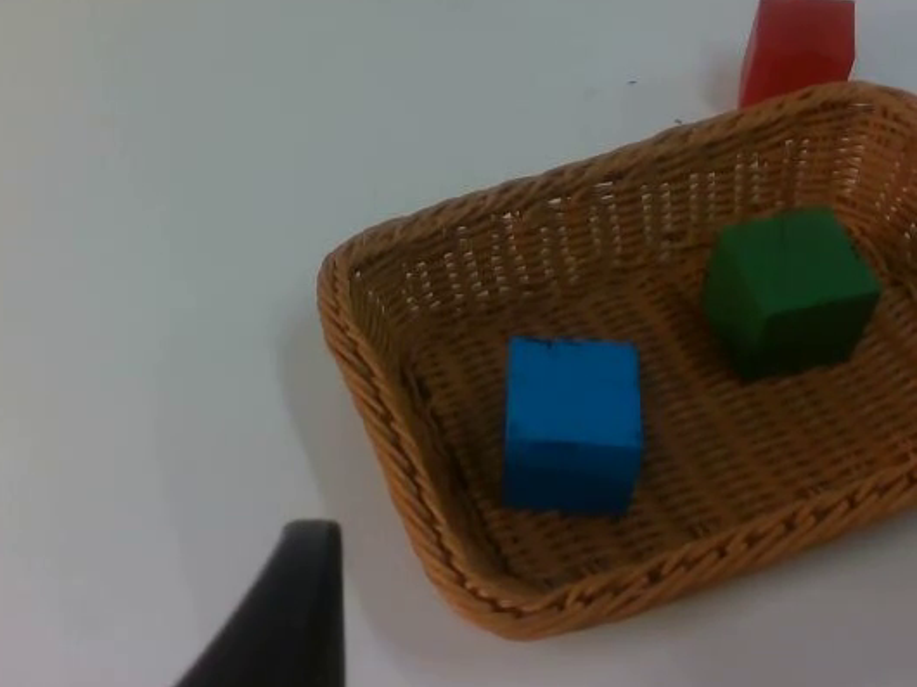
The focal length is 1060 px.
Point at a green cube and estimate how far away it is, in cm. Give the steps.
Pixel: (789, 291)
Endpoints: (707, 316), (873, 269)
Span in pixels = sqrt((873 - 707)**2 + (316 - 269)**2) = 173 px
True span ~ 7.1 cm
Distance from the camera = focal length * true span / span in pixels = 1060 * 7.1 / 173 = 43.5 cm
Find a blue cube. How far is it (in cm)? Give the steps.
Pixel: (573, 423)
Endpoints: (570, 511), (577, 340)
Span in pixels = sqrt((577 - 570)**2 + (511 - 340)**2) = 171 px
True span ~ 6.7 cm
Distance from the camera = focal length * true span / span in pixels = 1060 * 6.7 / 171 = 41.5 cm
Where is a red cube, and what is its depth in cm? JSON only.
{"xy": [798, 45], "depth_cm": 54.4}
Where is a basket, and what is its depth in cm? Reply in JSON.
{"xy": [381, 383], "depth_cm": 40.8}
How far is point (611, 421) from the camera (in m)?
0.392
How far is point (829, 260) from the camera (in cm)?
43.3
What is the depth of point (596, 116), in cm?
59.5
